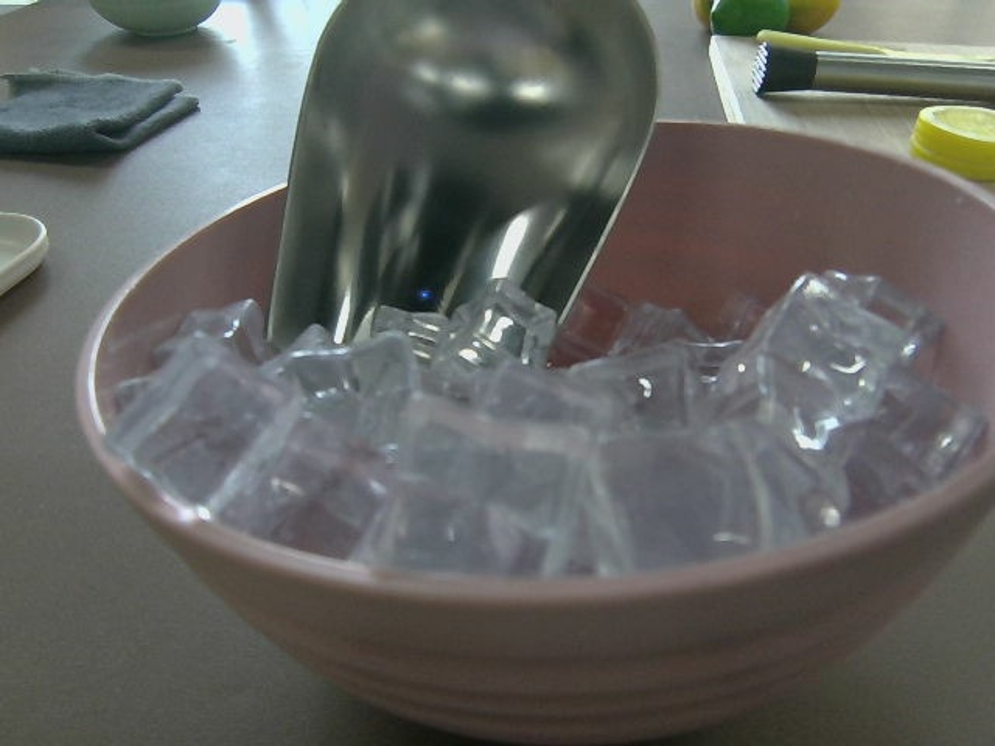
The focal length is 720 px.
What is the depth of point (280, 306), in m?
0.204
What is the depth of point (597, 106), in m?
0.198
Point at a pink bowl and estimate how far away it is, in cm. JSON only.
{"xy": [734, 209], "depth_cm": 22.7}
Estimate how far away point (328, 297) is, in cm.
20.4
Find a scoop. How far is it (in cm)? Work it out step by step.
Pixel: (471, 140)
Edges: (289, 173), (633, 173)
Span in the image = 633 − 289 = 344 px
Real span ≈ 9.7 cm
Distance from the camera = focal length × real span / span in the image = 720 × 9.7 / 344 = 20.3 cm
